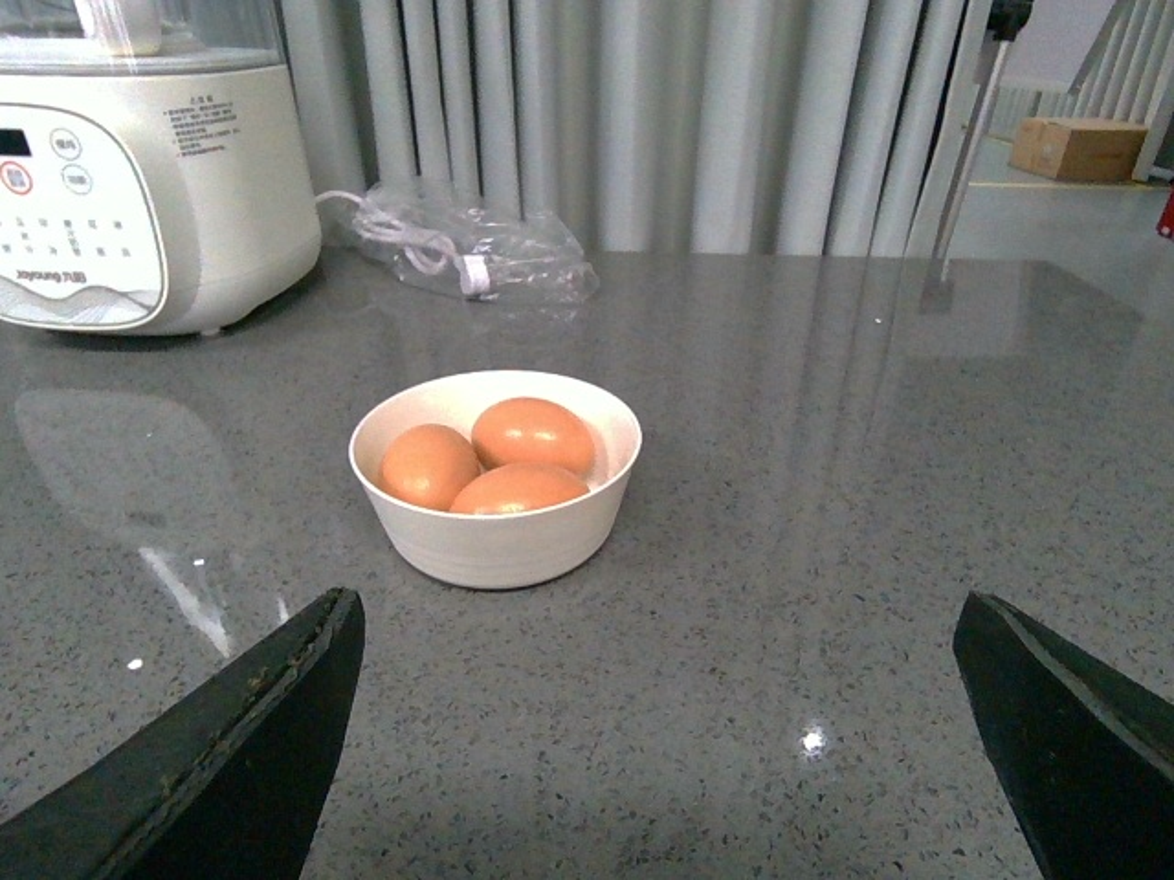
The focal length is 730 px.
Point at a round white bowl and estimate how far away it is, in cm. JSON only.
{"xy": [507, 550], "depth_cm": 26.5}
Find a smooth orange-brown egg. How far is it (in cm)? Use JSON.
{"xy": [523, 486], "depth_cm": 27.4}
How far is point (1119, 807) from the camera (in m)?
0.07
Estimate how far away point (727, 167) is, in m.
0.67
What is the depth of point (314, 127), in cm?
65.6
